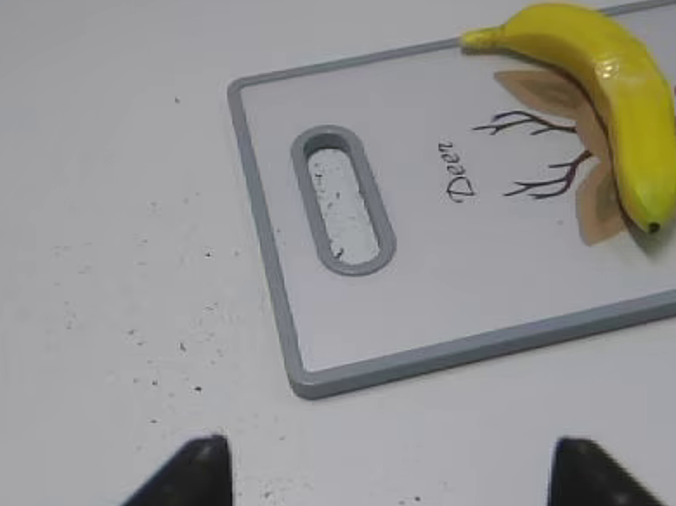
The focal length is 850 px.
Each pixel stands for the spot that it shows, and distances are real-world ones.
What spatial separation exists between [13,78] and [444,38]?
274mm

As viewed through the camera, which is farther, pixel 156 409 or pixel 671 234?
pixel 671 234

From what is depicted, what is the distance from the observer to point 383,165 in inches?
18.72

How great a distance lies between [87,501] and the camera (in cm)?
36.5

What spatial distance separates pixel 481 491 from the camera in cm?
35.3

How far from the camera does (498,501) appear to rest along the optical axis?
0.350 metres

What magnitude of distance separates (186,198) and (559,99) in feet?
0.729

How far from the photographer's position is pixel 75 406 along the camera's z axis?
396mm

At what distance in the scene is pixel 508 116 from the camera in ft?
1.610

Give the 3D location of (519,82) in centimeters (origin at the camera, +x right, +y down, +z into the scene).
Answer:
(10.9, -10.2, 50.9)

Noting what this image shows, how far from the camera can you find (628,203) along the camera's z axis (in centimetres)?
41.5

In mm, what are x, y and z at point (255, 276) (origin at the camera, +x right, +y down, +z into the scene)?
(-42, 12, 436)

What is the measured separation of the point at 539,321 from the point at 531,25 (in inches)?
7.85

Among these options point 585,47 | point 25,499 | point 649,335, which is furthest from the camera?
point 585,47

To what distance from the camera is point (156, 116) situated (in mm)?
521

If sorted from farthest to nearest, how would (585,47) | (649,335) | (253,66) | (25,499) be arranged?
1. (253,66)
2. (585,47)
3. (649,335)
4. (25,499)

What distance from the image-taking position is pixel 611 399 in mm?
375

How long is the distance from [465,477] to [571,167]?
0.189 m

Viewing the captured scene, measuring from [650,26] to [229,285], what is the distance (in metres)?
0.314

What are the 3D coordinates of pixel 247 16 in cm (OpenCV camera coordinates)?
(-6.1, -15.8, 58.0)

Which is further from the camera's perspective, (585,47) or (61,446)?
(585,47)

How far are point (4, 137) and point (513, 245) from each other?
307 millimetres
